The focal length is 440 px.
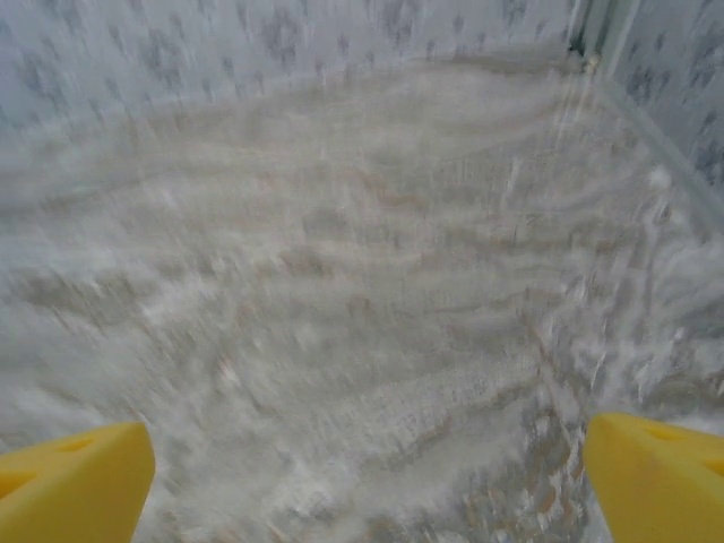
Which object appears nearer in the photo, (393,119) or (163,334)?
(163,334)

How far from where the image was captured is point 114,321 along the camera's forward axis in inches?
11.29

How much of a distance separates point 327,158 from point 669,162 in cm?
25.4

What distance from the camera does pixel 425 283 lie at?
0.914 ft

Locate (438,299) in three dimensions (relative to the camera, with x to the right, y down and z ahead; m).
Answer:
(0.046, 0.017, 0.271)

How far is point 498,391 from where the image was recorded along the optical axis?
234 mm

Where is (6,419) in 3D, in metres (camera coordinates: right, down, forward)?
(-0.208, 0.086, 0.255)

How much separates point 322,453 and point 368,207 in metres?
0.171

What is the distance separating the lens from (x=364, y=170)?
345 millimetres

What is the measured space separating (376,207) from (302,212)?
54mm

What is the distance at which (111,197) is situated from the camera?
0.358m

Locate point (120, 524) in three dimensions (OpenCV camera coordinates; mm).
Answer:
(-46, 48, 83)

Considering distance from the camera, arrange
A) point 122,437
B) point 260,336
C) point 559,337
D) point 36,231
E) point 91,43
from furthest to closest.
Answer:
point 91,43 → point 36,231 → point 260,336 → point 559,337 → point 122,437

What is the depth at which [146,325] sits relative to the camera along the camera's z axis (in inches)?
11.13

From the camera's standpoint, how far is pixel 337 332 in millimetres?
265

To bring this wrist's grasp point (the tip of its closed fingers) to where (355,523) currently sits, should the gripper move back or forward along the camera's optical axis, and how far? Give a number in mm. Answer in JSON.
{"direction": "forward", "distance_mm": 112}

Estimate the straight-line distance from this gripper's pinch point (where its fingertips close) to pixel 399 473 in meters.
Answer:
0.140

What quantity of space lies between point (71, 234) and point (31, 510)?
33.4cm

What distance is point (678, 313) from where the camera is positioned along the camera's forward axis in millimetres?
249

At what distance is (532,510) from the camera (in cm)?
20.1

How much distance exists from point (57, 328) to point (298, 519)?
0.205 meters

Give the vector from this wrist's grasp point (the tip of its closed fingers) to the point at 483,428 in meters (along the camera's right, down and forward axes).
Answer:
(0.060, 0.044, 0.131)

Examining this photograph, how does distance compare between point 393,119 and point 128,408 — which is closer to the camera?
point 128,408

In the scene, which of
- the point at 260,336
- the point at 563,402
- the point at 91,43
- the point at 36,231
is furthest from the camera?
the point at 91,43

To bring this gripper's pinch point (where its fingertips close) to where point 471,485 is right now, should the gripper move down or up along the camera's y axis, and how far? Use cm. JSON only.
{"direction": "down", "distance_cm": 6.7}

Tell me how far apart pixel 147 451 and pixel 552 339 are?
0.713 feet

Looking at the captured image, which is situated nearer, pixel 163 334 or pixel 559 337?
pixel 559 337
